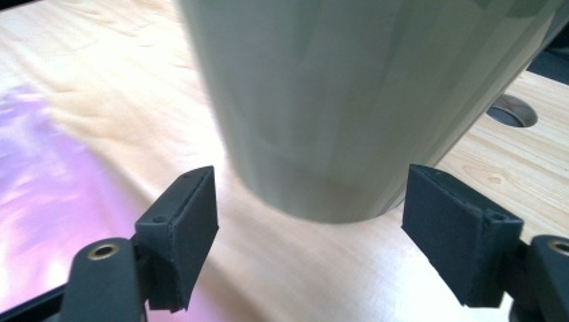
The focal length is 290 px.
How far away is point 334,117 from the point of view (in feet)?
0.395

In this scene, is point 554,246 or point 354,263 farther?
point 354,263

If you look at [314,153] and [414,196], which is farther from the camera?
[314,153]

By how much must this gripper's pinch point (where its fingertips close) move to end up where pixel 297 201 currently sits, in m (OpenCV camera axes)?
(-0.001, 0.019, 0.070)

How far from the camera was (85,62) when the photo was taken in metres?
0.310

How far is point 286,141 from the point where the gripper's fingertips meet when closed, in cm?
3.5

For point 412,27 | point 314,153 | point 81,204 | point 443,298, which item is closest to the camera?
point 412,27

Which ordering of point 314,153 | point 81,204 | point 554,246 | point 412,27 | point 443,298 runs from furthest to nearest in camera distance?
point 81,204
point 443,298
point 314,153
point 412,27
point 554,246

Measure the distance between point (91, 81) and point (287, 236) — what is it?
0.254 metres

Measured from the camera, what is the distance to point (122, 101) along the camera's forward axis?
0.887 ft

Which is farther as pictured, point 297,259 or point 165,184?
point 165,184

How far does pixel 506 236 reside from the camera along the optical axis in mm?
65

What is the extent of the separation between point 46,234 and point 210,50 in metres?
0.165

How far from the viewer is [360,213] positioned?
0.613 feet

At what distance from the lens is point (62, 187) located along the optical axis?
0.210m

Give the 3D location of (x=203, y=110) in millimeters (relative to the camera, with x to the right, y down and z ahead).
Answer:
(-73, -46, 264)

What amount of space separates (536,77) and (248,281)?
369 millimetres

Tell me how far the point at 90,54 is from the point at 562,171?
46.4 cm

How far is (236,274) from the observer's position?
0.173 metres

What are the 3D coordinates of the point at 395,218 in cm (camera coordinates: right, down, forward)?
(7.7, 3.9, 20.2)

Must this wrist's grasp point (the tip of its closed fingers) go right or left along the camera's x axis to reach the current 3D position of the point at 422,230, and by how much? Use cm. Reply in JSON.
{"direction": "right", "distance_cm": 3.4}

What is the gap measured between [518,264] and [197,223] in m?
0.077

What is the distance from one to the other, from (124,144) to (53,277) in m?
0.106

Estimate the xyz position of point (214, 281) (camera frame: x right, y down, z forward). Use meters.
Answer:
(-0.041, 0.070, 0.170)

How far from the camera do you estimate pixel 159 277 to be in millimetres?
69

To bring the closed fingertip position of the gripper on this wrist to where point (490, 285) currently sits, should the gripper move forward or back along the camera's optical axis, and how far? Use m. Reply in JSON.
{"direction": "back", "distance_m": 0.044}

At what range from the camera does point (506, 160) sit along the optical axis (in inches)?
9.42
